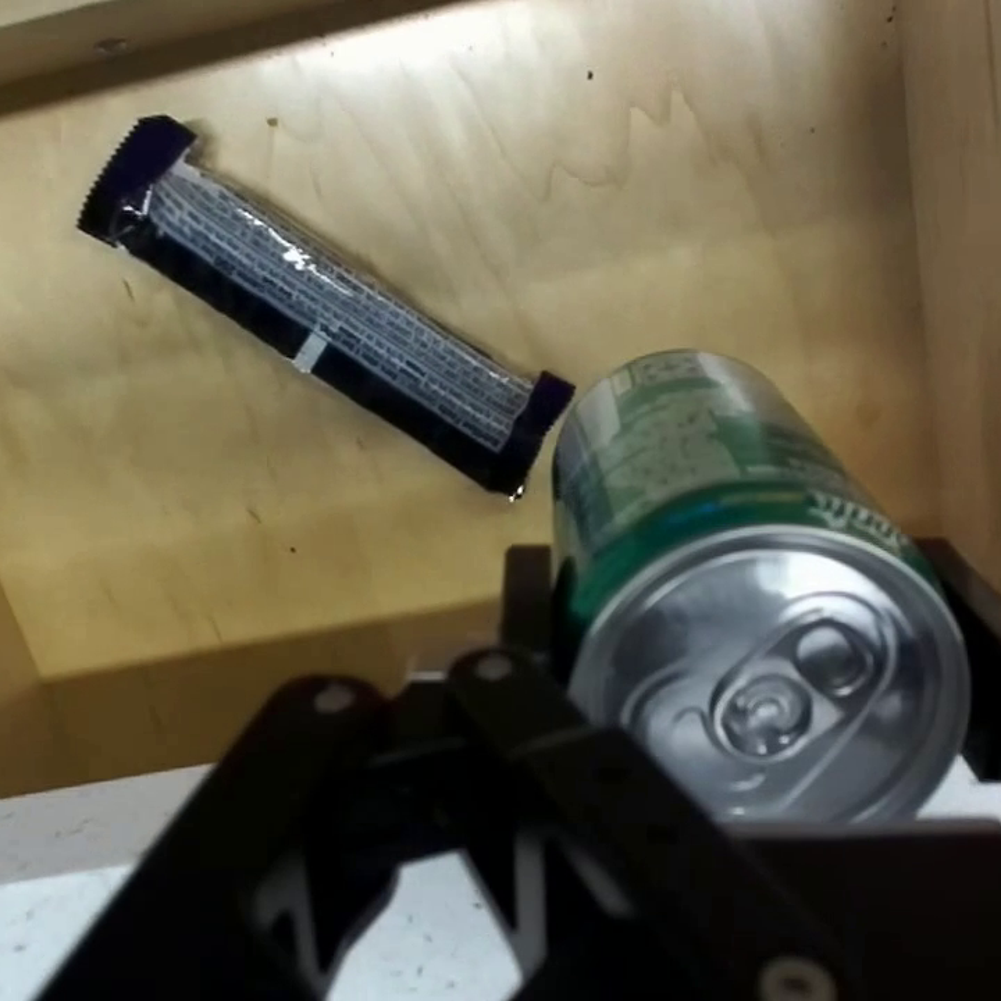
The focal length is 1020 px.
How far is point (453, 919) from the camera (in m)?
0.232
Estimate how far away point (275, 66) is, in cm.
31.0
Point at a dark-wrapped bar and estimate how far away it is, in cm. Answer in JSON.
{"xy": [332, 319], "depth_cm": 31.5}
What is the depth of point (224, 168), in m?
0.320
